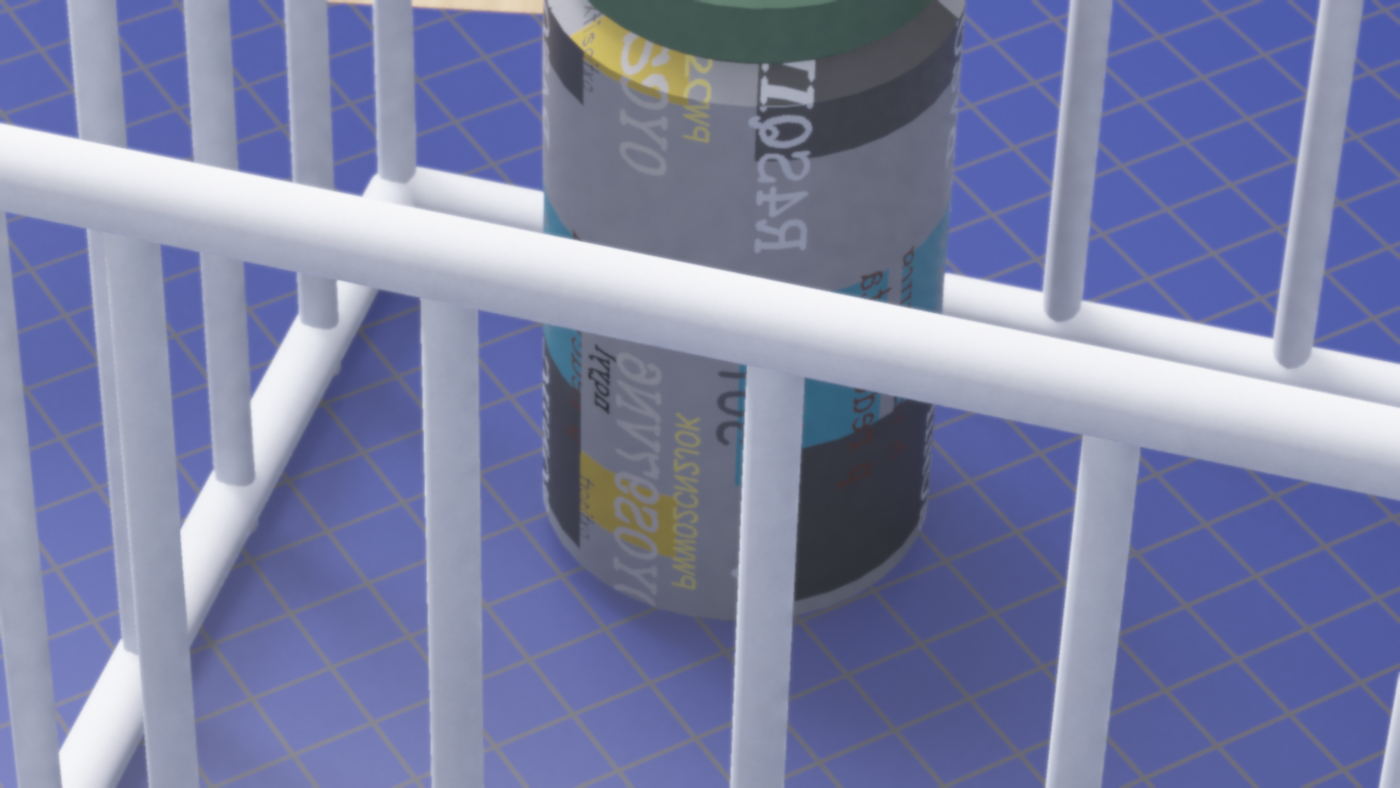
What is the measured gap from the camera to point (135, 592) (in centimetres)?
66.8

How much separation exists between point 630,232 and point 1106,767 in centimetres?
13.1

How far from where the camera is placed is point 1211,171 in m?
0.949

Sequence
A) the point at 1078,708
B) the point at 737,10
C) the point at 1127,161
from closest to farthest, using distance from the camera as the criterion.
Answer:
the point at 1078,708, the point at 737,10, the point at 1127,161

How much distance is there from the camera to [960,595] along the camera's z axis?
854 mm

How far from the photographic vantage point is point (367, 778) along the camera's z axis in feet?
2.676

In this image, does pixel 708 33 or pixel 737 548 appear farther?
pixel 737 548

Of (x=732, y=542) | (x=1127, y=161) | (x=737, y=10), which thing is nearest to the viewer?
(x=737, y=10)

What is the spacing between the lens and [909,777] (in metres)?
0.819

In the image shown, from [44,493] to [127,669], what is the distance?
0.213ft

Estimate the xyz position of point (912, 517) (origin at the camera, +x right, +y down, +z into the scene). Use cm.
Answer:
(3.9, 2.3, 84.9)

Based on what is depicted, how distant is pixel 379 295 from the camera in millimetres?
914

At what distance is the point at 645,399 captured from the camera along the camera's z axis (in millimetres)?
809

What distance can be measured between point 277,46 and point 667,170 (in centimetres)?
22.0

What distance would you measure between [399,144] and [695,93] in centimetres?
16.3

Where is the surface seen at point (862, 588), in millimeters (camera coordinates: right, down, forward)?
(30, 36, 845)

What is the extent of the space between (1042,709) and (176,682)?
207 millimetres

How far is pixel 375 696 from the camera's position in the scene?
2.726 feet

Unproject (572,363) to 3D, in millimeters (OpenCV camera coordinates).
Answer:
(-23, -5, 820)

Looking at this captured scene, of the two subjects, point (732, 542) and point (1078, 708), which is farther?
point (732, 542)

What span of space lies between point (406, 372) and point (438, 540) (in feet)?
0.841

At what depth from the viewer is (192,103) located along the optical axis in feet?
2.607
